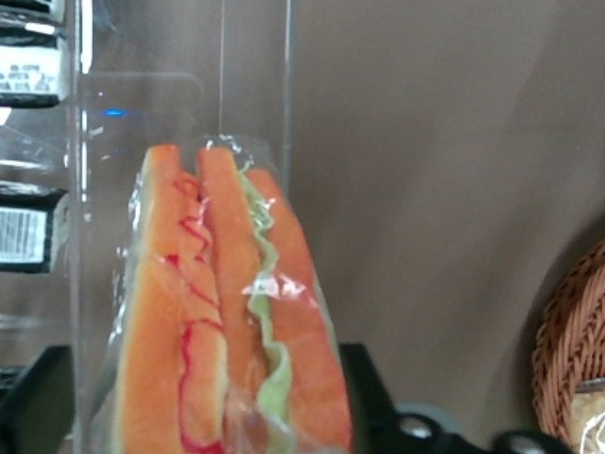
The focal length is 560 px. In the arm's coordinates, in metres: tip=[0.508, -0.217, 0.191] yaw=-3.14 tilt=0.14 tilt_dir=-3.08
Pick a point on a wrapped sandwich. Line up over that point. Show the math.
Wrapped sandwich: pixel (225, 340)
Where the gripper would land: (209, 358)
Error right in the image: about 0.002 m
Error up in the image: about 0.019 m
Image right, in the arm's axes = (cos(yaw), sin(yaw)) = (cos(-3.14), sin(-3.14)) = (-1.000, -0.002)
Image up, in the arm's axes = (-sin(yaw), cos(yaw)) = (0.002, -1.000)
Move = error right * image right + error up * image up = 0.002 * (-1.000, -0.002) + 0.019 * (0.002, -1.000) = (-0.002, -0.019) m
Target = tip + move = (0.508, -0.217) + (-0.002, -0.019) = (0.506, -0.236) m
Distance to move = sqrt((-0.002)^2 + (-0.019)^2) = 0.019 m
Lined up already (within 0.02 m)? 0.019 < 0.02, so yes
